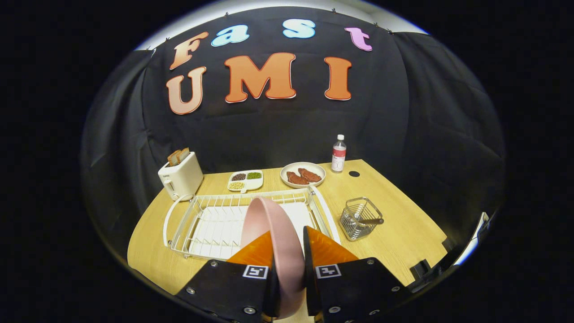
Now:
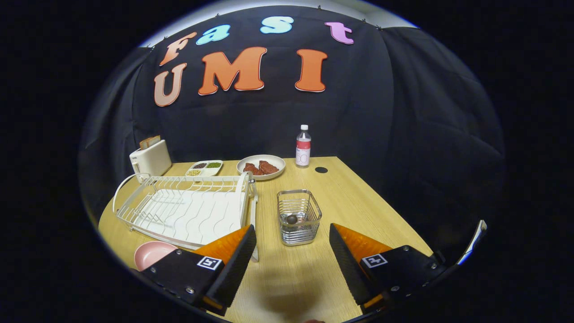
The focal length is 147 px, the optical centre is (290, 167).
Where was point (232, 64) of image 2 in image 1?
[261, 70]
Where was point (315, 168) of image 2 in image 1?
[349, 173]
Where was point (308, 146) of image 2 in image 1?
[344, 154]
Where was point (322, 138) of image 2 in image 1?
[349, 144]
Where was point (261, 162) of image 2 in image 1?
[300, 170]
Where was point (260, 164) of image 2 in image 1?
[300, 172]
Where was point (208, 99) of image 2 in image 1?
[236, 107]
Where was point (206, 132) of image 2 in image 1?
[237, 141]
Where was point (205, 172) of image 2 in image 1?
[249, 184]
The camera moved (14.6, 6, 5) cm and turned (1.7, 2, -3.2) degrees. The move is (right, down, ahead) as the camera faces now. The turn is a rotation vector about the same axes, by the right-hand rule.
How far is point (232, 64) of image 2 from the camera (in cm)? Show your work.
Match in image 1: (261, 70)
Lens distortion: too large to triangulate
Depth by eye: about 48.6 cm
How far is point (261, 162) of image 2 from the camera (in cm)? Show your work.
Match in image 1: (300, 170)
Lens distortion: small
Corrected for the turn = (300, 170) rotated by (-1.7, -2, 3.2) degrees = (295, 175)
Shift in x = 295 - 261 = 34 px
Pixels from centre = 295 - 290 = 5 px
Depth = (focal length * move right - pixels from centre * move ahead) / shift = (147 * 14.6 - 5 * 5) / 34 = (2146.2 - 25) / 34 = 2121.2 / 34 = 62.4 cm
